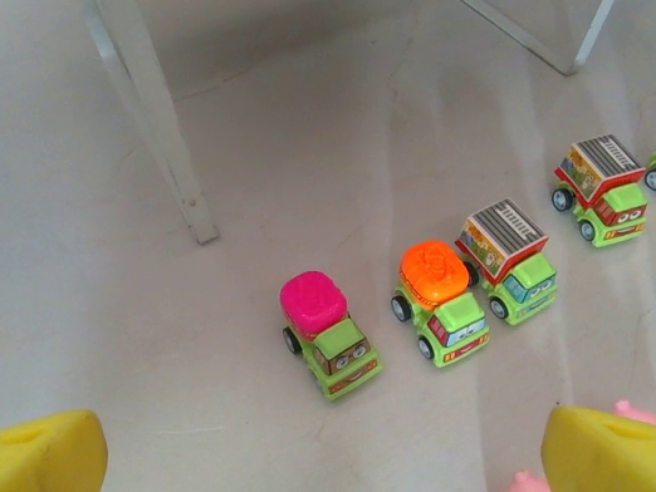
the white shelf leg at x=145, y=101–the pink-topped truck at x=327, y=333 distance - 12.0cm
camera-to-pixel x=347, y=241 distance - 27.3cm
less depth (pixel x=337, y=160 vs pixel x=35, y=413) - Pixel x=35, y=413
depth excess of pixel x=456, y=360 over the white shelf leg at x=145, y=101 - 3.8cm
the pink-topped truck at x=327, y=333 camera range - 20.8cm
